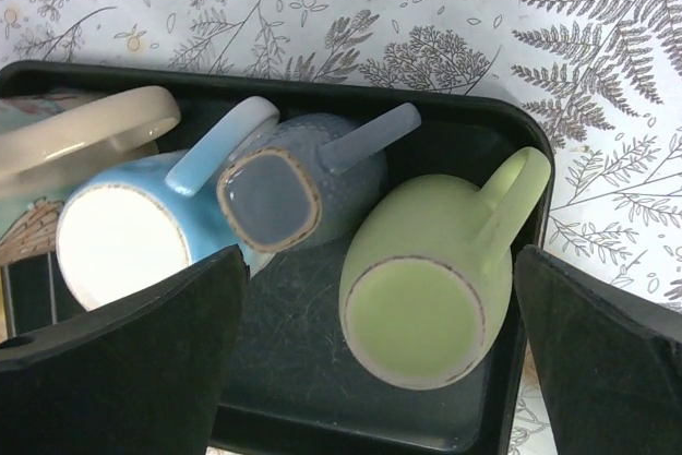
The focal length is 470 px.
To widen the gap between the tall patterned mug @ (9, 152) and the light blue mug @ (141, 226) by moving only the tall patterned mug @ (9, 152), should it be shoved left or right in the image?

left

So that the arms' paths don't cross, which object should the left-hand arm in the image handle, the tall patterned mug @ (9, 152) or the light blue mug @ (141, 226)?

the tall patterned mug

